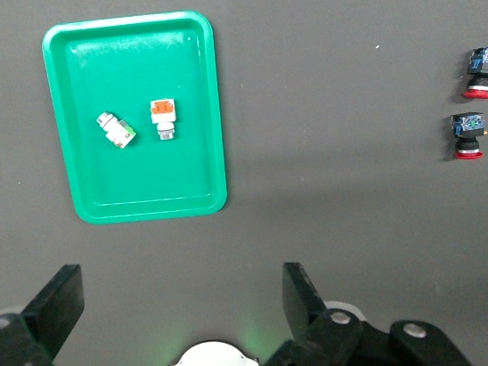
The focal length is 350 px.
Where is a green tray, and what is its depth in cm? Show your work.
Position in the image: (112, 65)
Edges: (125, 17), (145, 219)
Size in the image = √((145 - 125)² + (219 - 17)²) = 203 px
Physical size ≈ 33.0 cm
Depth = focal length · physical size / size in the image = 350 · 33.0 / 203 = 56.9 cm
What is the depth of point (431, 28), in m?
0.548
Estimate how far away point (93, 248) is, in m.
0.643
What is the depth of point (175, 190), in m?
0.613
